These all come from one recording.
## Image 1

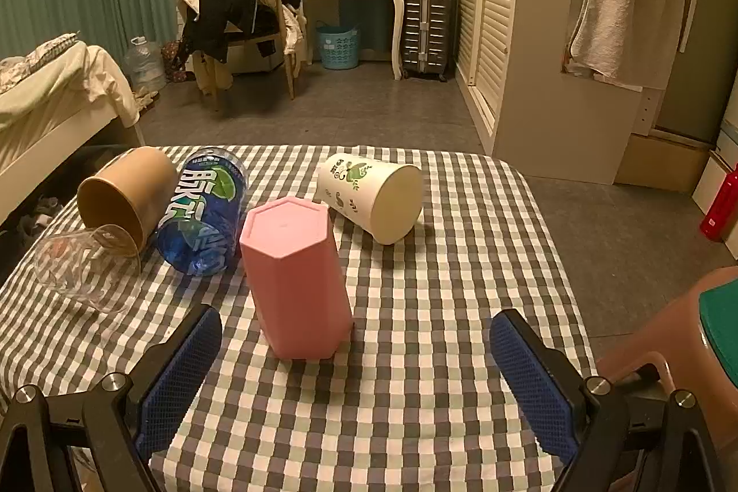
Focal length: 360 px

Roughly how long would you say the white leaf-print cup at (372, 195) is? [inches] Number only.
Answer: 4.0
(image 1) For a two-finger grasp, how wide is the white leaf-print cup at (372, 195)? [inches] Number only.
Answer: 2.4
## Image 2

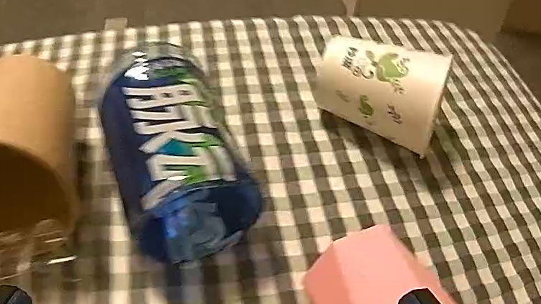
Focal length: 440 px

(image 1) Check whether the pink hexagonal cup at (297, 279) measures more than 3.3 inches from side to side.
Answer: No
